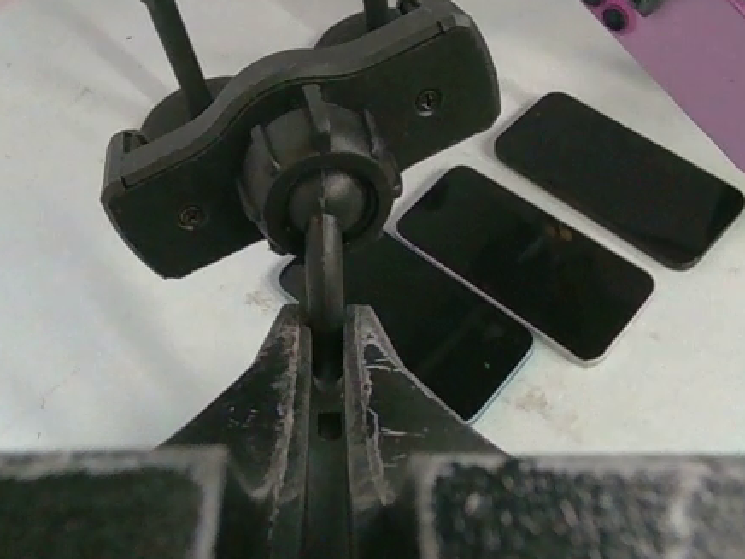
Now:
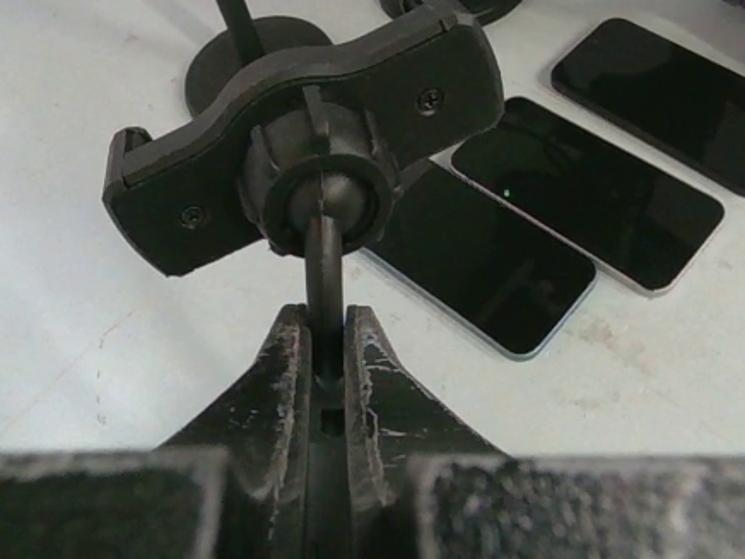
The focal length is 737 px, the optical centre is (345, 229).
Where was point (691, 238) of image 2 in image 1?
[623, 309]
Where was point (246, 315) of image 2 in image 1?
[190, 376]
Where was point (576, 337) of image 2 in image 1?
[513, 405]
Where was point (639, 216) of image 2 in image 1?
[575, 286]
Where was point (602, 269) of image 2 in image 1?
[538, 337]
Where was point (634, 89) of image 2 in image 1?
[572, 162]
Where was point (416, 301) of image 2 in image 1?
hidden
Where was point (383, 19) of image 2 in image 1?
hidden
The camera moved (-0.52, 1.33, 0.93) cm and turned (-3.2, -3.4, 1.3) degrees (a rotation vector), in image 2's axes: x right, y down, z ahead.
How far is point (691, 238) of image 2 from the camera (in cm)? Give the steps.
In image 1: (623, 309)
Lens distortion: small
Without the rotation = (623, 309) rotated by (3.2, 3.4, -1.3) degrees = (674, 262)
Parallax in y = 262 - 238 = 24 px
Pixels from centre = 262 - 229 = 33 px
Depth = (focal length × move down - pixels from centre × move ahead) / parallax = (737 × 1.33 - 33 × 0.93) / 24 = (980.21 - 30.69) / 24 = 949.52 / 24 = 39.6 cm
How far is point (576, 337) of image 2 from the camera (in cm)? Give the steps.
In image 1: (513, 405)
Lens distortion: small
Without the rotation = (513, 405) rotated by (3.2, 3.4, -1.3) degrees = (561, 360)
Parallax in y = 360 - 337 = 23 px
Pixels from centre = 360 - 229 = 131 px
Depth = (focal length × move down - pixels from centre × move ahead) / parallax = (737 × 1.33 - 131 × 0.93) / 23 = (980.21 - 121.83) / 23 = 858.38 / 23 = 37.3 cm
